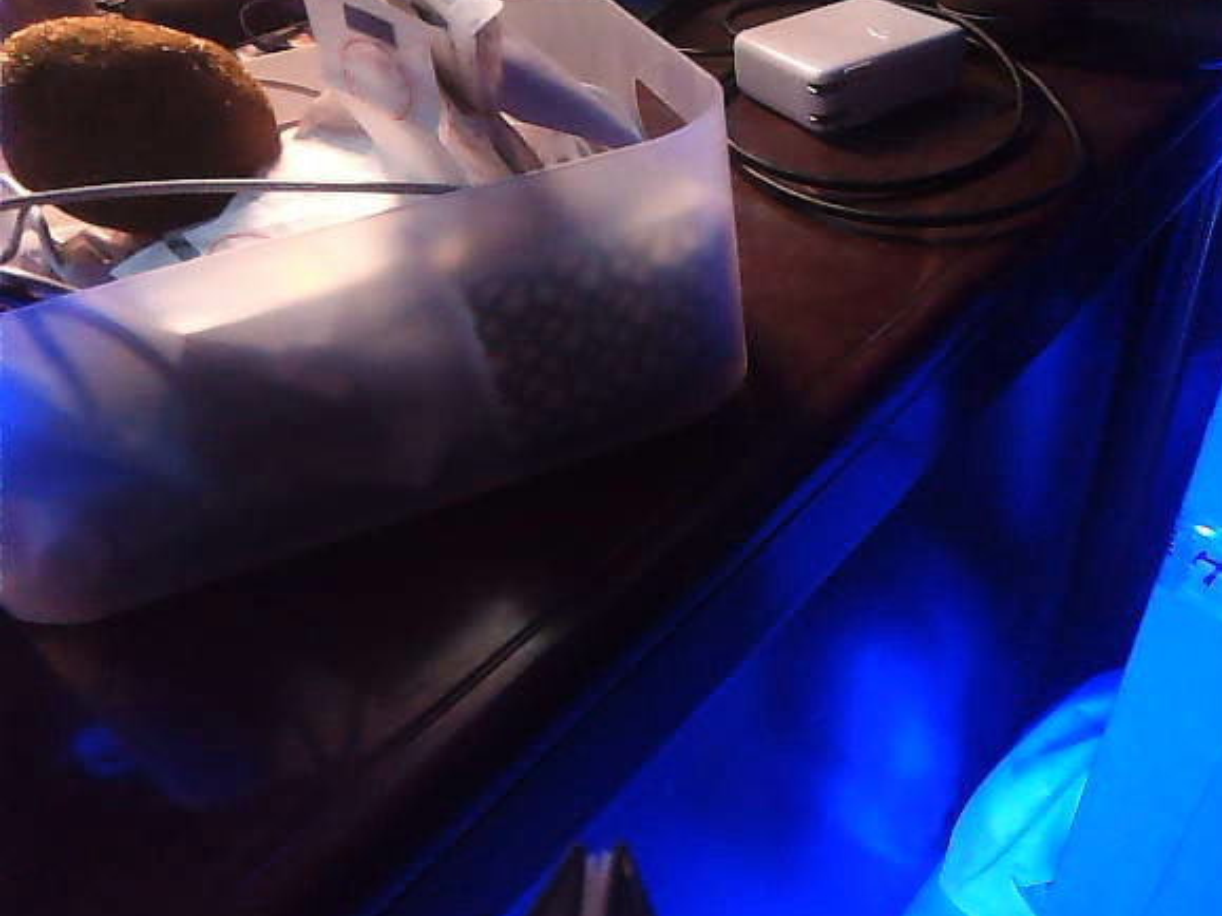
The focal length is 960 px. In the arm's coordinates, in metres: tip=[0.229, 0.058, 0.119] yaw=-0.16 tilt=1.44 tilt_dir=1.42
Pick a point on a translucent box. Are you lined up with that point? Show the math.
Translucent box: at (526, 302)
Spot straight below the gripper: below the image
Error right in the image ≈ -0.037 m
Error up in the image ≈ 0.163 m
Image right, in the arm's axes = (cos(yaw), sin(yaw)) = (cos(-0.16), sin(-0.16)) = (0.987, -0.159)
Image up, in the arm's axes = (-sin(yaw), cos(yaw)) = (0.159, 0.987)
Move = error right × image right + error up × image up = -0.037 × (0.987, -0.159) + 0.163 × (0.159, 0.987) = (-0.011, 0.167) m
Target = tip + move = (0.229, 0.058) + (-0.011, 0.167) = (0.218, 0.225) m
Distance to move = √((-0.011)² + 0.167²) = 0.167 m
Lined up (within 0.02 m)? 0.167 ≥ 0.02, so no
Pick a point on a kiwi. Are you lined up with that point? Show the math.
Kiwi: at (129, 108)
Spot straight below the gripper: below the image
Error right in the image ≈ -0.142 m
Error up in the image ≈ 0.210 m
Image right, in the arm's axes = (cos(yaw), sin(yaw)) = (cos(-0.16), sin(-0.16)) = (0.987, -0.159)
Image up, in the arm's axes = (-sin(yaw), cos(yaw)) = (0.159, 0.987)
Move = error right × image right + error up × image up = -0.142 × (0.987, -0.159) + 0.210 × (0.159, 0.987) = (-0.107, 0.230) m
Target = tip + move = (0.229, 0.058) + (-0.107, 0.230) = (0.122, 0.288) m
Distance to move = √((-0.107)² + 0.230²) = 0.254 m
Lined up (within 0.02 m)? 0.254 ≥ 0.02, so no
